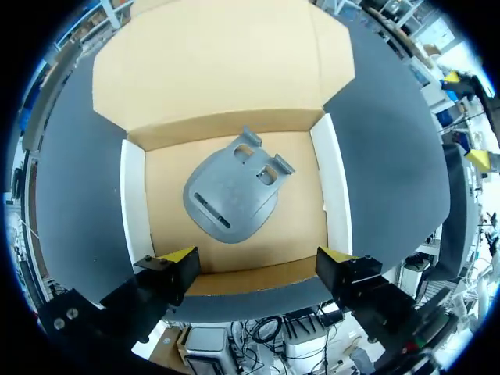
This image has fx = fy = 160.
**open gripper how much for the grey metal phone stand, in millimetres? Number only.**
86

**Could you estimate how far the grey metal phone stand is from the camera, in millimetres? Number only.**
152

**From where this photo was taken, how far away is the white-walled cardboard box, in millimetres? Number only.**
125

